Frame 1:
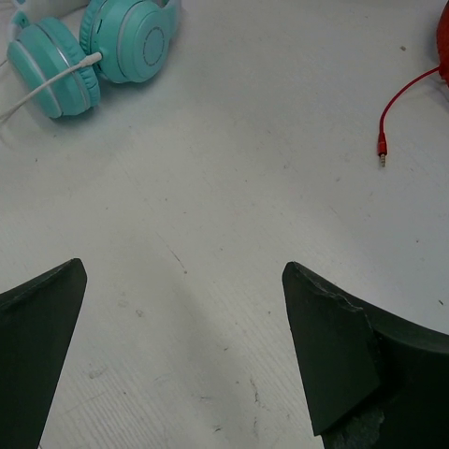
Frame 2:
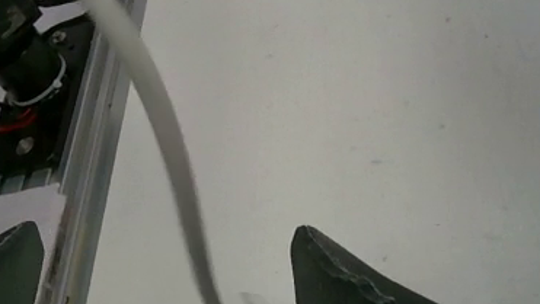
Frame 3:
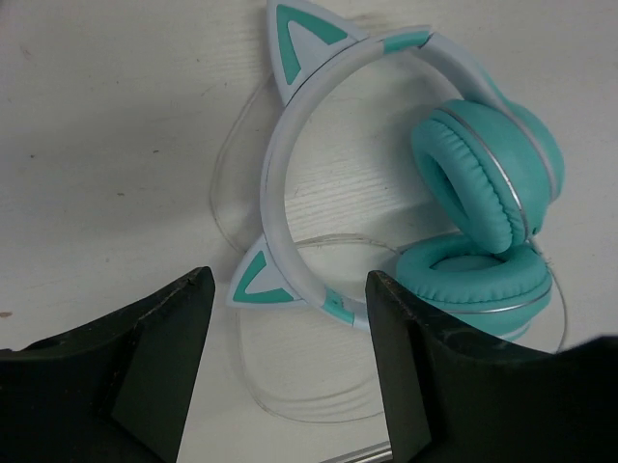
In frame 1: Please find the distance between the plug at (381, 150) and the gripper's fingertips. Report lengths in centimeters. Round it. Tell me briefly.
27 centimetres from the fingertips.
